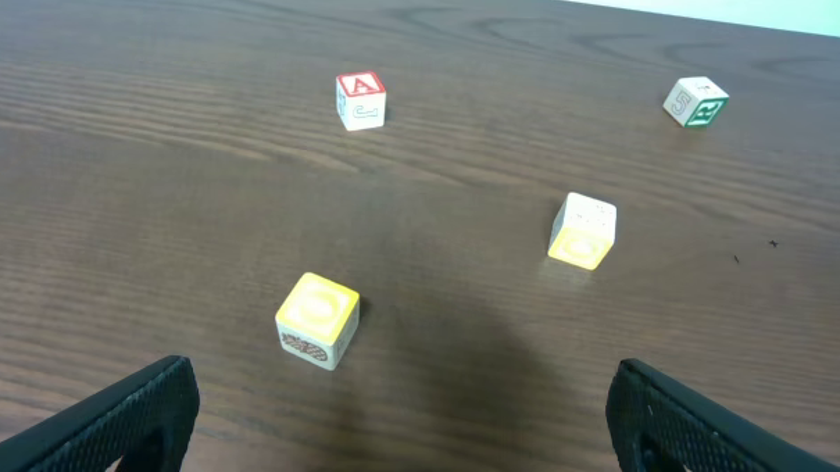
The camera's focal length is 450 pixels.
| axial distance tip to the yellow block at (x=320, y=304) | 0.100 m |
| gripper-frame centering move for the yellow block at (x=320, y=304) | 0.036 m left / 0.054 m down |
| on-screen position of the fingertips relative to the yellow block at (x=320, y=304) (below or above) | below |
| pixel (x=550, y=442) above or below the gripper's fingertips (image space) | below |
